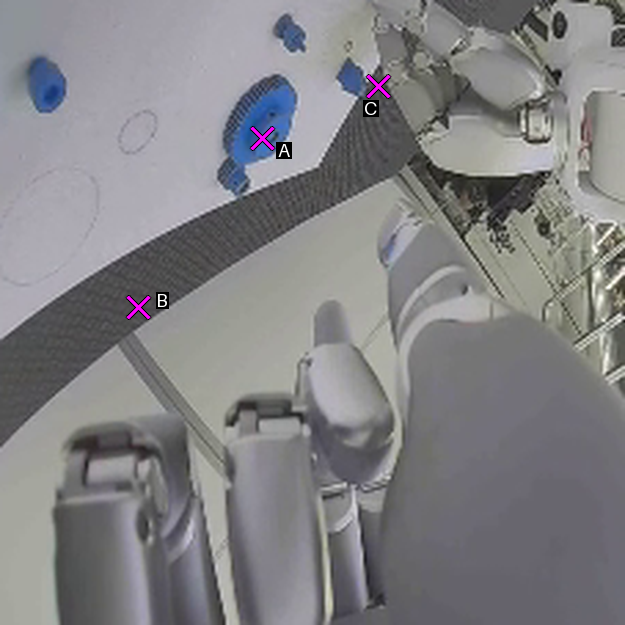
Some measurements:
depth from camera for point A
278 millimeters
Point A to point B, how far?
178 millimeters
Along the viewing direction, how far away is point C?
414 millimeters
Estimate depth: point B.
356 millimeters
